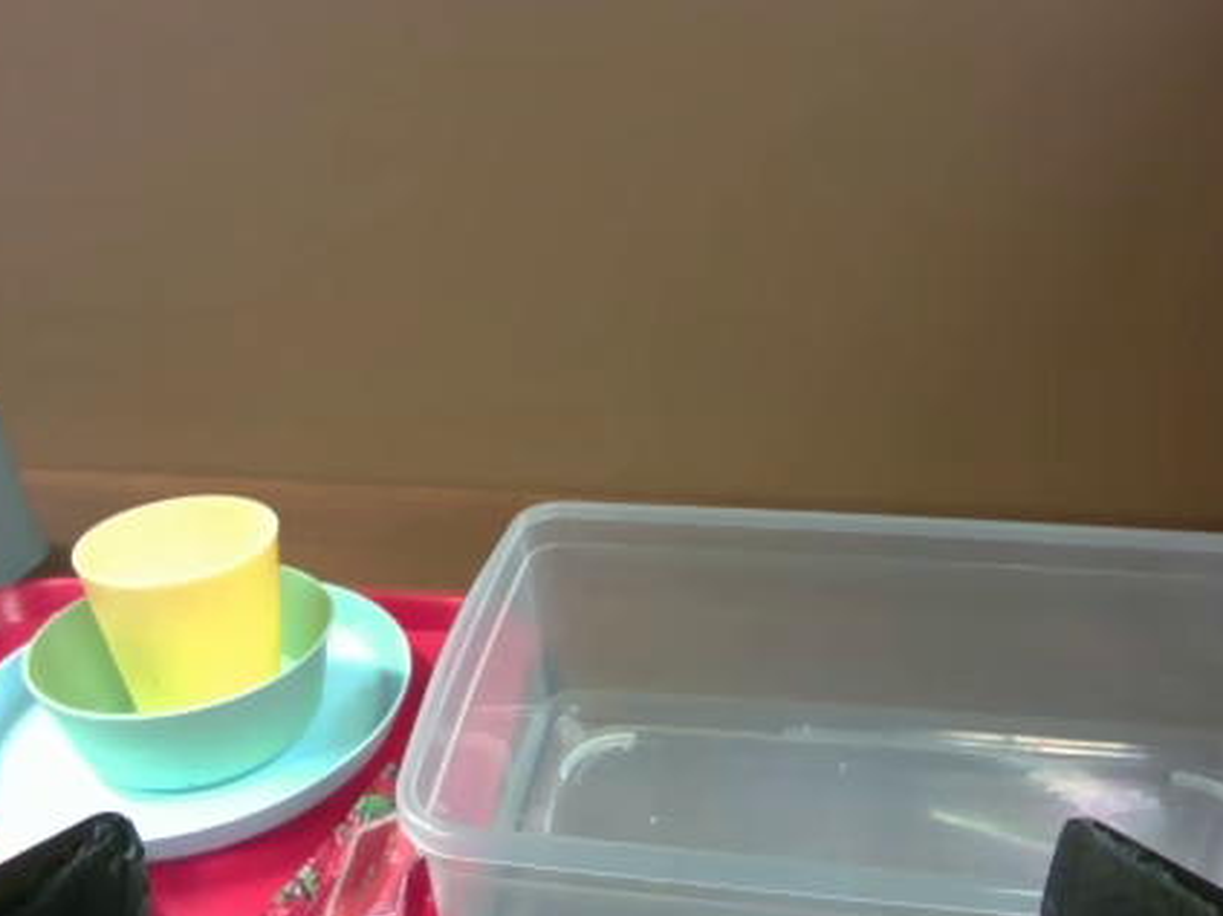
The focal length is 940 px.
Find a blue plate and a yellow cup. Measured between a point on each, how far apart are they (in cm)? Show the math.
Blue plate: pixel (21, 781), depth ≈ 36.1 cm
Yellow cup: pixel (146, 579), depth ≈ 36.0 cm
Offset in the image plane ≈ 9.3 cm
Depth offset = 36.1 - 36.0 = 0.1 cm
Distance = √(offset in the image plane² + depth offset²) = √(9.3² + 0.1²) = 9.3 cm
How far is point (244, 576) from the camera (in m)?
0.345
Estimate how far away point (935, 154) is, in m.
0.515
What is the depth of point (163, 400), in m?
0.634
